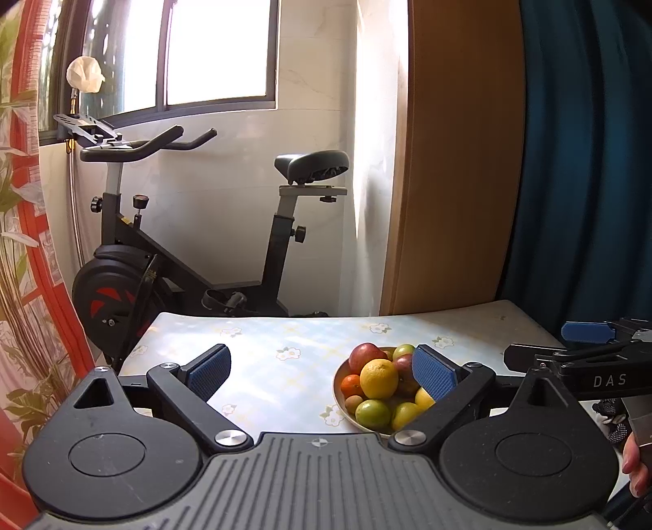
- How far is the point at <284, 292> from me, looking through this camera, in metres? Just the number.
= 1.315
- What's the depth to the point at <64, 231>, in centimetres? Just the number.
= 92.4
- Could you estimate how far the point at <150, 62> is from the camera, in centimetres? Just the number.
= 92.5
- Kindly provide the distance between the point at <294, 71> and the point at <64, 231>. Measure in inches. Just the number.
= 44.3
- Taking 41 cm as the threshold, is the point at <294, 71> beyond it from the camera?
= yes
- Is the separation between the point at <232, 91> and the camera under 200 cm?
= yes
